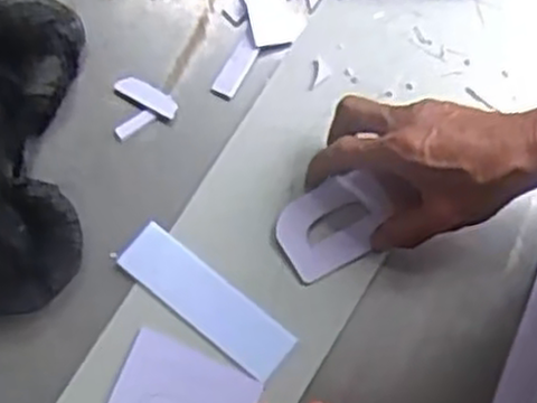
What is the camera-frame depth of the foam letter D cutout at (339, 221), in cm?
57.3
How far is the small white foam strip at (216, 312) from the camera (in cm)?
57.6
